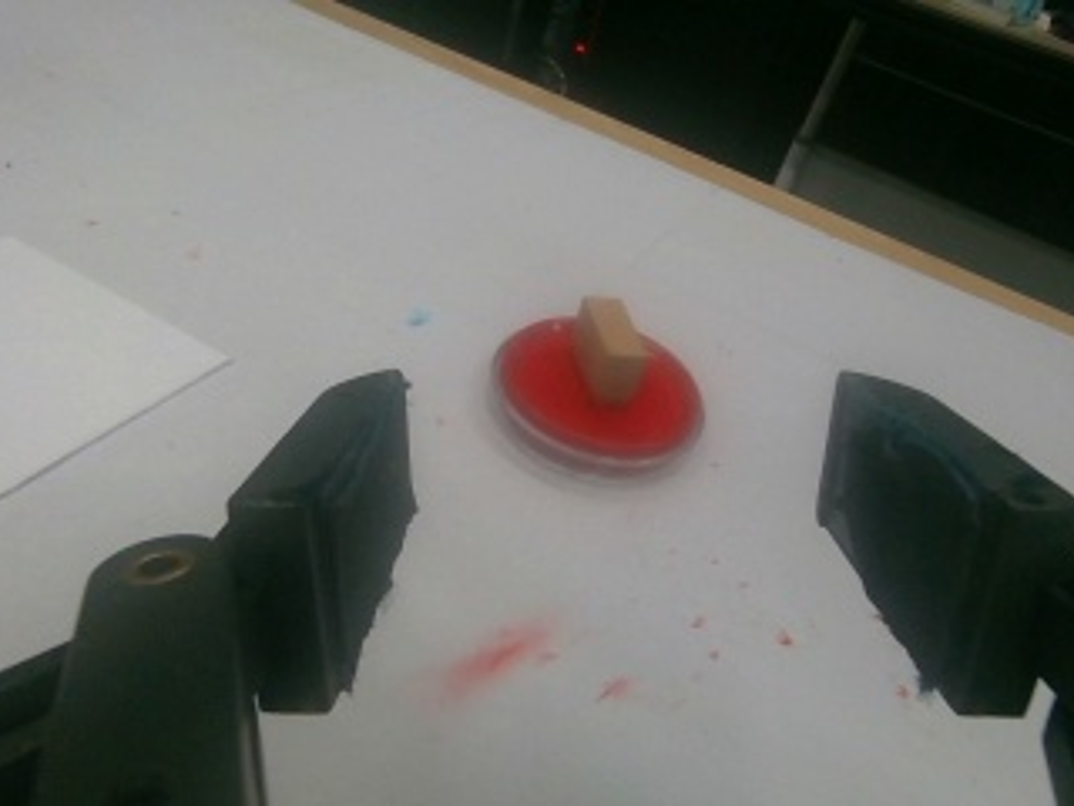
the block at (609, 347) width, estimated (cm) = 2.4
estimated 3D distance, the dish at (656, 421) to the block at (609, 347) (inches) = 1.3
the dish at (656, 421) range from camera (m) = 0.257
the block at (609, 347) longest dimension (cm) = 4.0
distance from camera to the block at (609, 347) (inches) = 9.6
